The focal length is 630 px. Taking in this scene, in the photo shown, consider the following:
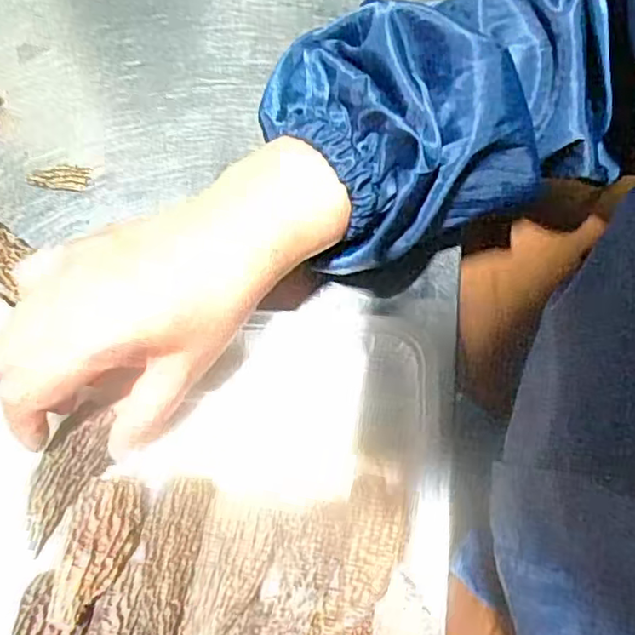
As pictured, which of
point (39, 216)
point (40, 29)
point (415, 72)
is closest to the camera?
point (415, 72)

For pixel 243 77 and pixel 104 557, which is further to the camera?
pixel 243 77

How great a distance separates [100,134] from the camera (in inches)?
15.95

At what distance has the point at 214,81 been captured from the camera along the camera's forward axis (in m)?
0.42

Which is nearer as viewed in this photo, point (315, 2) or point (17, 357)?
point (17, 357)

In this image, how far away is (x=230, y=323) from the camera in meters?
0.29

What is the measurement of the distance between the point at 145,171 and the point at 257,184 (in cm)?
13.8

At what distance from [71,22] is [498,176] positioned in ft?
1.05

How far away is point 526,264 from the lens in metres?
0.42

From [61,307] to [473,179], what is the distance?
200mm

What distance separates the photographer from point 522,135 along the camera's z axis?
280 mm

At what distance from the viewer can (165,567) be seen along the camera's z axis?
28.5 centimetres

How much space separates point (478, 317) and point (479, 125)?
17.3cm

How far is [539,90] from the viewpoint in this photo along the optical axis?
0.944 feet

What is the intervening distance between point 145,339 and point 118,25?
272mm

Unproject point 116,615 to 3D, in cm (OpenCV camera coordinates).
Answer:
(-9.0, 13.4, 28.2)

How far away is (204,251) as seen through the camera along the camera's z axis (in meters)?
0.29

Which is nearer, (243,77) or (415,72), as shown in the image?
(415,72)

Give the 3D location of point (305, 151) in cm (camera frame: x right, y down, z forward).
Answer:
(-0.6, -7.6, 28.9)

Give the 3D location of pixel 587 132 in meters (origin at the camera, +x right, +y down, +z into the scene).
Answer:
(0.124, -0.085, 0.289)

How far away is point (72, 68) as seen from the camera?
0.42 m

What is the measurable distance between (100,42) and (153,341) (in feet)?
0.86

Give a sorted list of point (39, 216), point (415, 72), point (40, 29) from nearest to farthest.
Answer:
point (415, 72) → point (39, 216) → point (40, 29)
